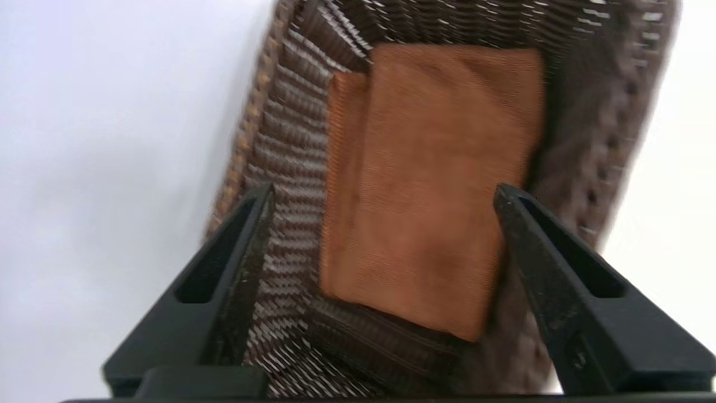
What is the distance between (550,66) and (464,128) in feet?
0.190

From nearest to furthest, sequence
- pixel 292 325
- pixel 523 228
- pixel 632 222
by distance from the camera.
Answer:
pixel 523 228 → pixel 632 222 → pixel 292 325

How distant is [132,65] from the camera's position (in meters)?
0.333

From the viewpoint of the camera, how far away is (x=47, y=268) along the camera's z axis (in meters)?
0.329

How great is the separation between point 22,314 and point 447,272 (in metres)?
0.380

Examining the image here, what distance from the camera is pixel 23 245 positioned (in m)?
0.332

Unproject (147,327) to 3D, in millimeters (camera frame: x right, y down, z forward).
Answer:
(-42, 26, 73)

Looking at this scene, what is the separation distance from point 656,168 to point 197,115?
34.6 centimetres

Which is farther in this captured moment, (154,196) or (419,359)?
(154,196)

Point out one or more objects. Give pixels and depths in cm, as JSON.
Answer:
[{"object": "basket floor", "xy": [291, 145], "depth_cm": 25.2}]

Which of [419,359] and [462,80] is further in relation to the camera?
[419,359]

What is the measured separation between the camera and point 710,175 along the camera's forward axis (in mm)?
200

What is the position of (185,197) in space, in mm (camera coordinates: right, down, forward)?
(-152, -1, 325)

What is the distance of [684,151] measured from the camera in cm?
20.5

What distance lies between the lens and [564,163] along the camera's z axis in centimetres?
17.0

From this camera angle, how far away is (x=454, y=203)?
9.11 inches

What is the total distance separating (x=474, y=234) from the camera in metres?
0.225

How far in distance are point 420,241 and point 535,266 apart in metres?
0.135
